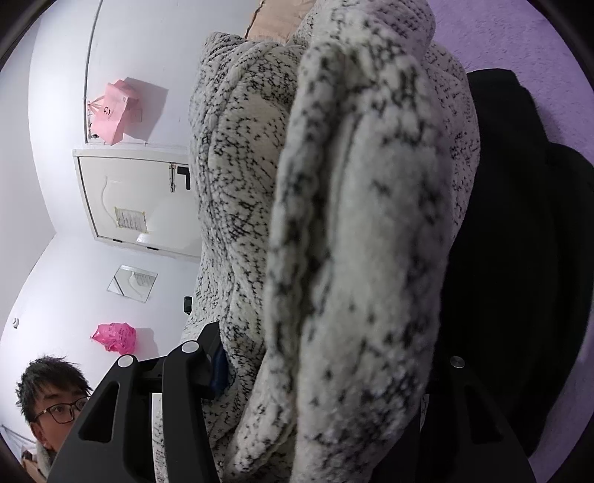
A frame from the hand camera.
Please report the distance between the lens and the point at 234,234. In inches, please. Reply in plain English.
I'd say 3.0 in.

Of the point at 149,215 and the point at 215,407, which has the smaller depth? Reply in plain English.
The point at 215,407 is nearer.

Which is closer to the camera if you compare the point at 148,174 and the point at 127,225? Reply in plain English.
the point at 148,174

